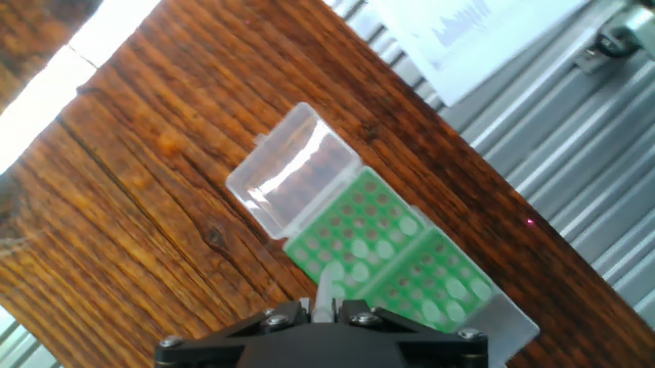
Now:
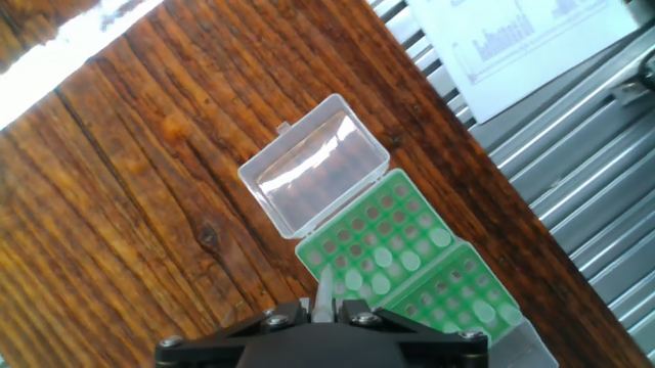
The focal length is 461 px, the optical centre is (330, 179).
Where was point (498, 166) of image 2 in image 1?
[472, 144]
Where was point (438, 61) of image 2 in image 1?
[402, 53]
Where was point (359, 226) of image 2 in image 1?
[337, 222]
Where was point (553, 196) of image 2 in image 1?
[529, 167]
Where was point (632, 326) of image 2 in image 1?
[616, 279]
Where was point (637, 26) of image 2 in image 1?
out of view
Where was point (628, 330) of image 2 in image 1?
[613, 286]
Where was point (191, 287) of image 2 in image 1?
[207, 283]
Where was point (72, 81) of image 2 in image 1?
[71, 111]
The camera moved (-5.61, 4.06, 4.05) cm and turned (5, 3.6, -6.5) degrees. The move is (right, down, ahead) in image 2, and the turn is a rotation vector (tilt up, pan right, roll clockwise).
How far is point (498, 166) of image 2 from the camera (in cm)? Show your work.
Match in image 1: (472, 144)
Lens distortion: small
Without the rotation = (472, 144) rotated by (-5, -3.6, 6.5) degrees = (441, 199)
Shift in x = 441 - 498 = -57 px
Pixels from centre = 441 - 330 = 111 px
Depth = (focal length * move right - pixels from centre * move ahead) / shift = (461 * (-5.61) - 111 * 4.05) / (-57) = (-2586.21 - 449.55) / (-57) = -3035.76 / (-57) = 53.3 cm
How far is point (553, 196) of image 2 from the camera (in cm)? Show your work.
Match in image 1: (529, 167)
Lens distortion: small
Without the rotation = (529, 167) rotated by (-5, -3.6, 6.5) degrees = (494, 228)
Shift in x = 494 - 553 = -59 px
Pixels from centre = 494 - 330 = 164 px
Depth = (focal length * move right - pixels from centre * move ahead) / shift = (461 * (-5.61) - 164 * 4.05) / (-59) = (-2586.21 - 664.2) / (-59) = -3250.41 / (-59) = 55.1 cm
